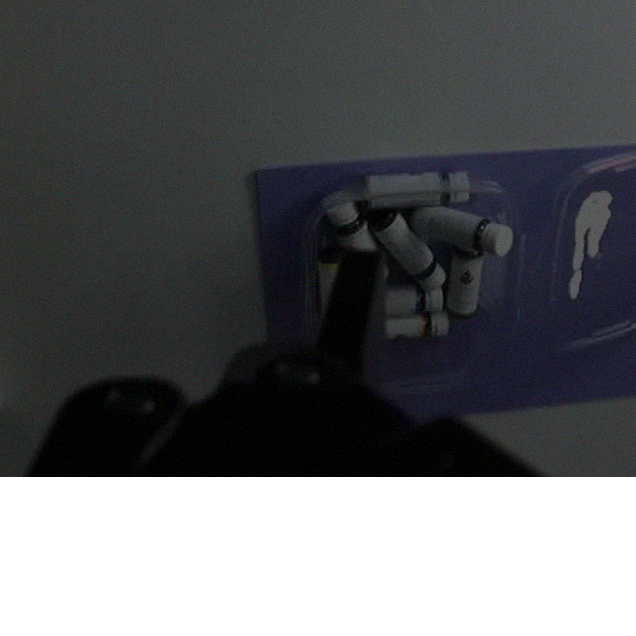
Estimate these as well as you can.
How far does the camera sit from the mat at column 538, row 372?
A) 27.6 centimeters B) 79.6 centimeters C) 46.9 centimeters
B) 79.6 centimeters
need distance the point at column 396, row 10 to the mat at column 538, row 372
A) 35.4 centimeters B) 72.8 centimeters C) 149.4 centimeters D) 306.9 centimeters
A) 35.4 centimeters
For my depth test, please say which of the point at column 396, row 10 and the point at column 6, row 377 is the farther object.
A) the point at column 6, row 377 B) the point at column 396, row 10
A) the point at column 6, row 377
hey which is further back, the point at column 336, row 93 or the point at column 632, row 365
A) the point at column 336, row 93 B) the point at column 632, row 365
B) the point at column 632, row 365
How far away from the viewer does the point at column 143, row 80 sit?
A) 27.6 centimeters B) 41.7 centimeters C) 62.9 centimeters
C) 62.9 centimeters
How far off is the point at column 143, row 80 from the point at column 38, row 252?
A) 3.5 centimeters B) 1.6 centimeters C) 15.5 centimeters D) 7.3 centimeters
C) 15.5 centimeters
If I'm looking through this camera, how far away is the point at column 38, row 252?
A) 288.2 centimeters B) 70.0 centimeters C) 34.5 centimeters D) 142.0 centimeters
B) 70.0 centimeters
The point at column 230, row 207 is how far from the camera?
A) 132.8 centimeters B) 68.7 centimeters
B) 68.7 centimeters
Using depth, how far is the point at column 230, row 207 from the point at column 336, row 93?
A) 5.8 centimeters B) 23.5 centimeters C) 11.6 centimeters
C) 11.6 centimeters
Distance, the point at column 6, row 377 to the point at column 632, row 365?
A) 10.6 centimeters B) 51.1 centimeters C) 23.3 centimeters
B) 51.1 centimeters
